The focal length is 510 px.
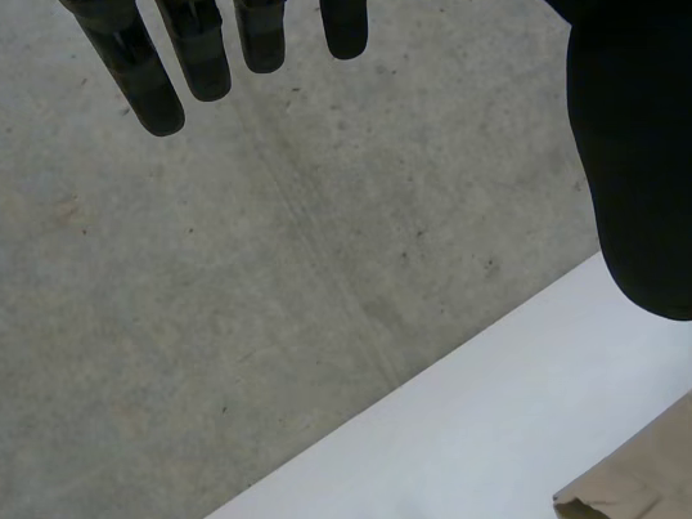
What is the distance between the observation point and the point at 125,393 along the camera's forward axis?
61.7 centimetres

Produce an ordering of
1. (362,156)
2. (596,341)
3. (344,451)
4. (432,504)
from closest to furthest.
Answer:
1. (432,504)
2. (596,341)
3. (344,451)
4. (362,156)

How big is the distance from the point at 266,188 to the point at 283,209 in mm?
35

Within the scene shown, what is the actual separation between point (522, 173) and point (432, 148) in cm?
15.2

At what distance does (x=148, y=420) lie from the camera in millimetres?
621

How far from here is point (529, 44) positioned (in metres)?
0.782

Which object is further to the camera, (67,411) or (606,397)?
(67,411)

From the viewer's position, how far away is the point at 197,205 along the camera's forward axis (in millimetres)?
649

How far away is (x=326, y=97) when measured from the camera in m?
0.699

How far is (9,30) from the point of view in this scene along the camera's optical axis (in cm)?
60.9

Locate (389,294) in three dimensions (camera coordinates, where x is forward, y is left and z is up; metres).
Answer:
(0.703, -0.060, -0.048)

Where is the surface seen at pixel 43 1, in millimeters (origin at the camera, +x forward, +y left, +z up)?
(619, 373, 317)

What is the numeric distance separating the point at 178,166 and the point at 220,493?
1.357 ft

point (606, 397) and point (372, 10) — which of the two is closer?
point (606, 397)

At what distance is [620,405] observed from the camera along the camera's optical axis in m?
0.382

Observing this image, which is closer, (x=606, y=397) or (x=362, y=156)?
(x=606, y=397)

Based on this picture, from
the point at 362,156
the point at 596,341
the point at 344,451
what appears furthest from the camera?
the point at 362,156

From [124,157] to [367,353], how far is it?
15.82 inches

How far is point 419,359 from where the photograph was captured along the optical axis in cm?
70.8

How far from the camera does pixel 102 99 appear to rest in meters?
0.629

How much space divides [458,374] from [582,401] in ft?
0.697

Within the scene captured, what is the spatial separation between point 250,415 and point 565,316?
16.19 inches

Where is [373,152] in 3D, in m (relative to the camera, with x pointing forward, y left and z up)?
(0.710, -0.039, 0.151)
